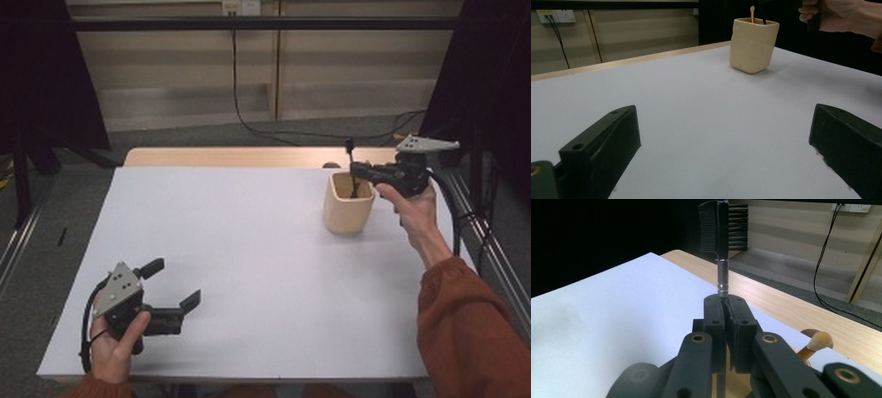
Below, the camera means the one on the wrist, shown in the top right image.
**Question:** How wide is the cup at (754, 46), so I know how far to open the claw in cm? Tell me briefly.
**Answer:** Somewhere near 9.6 centimeters.

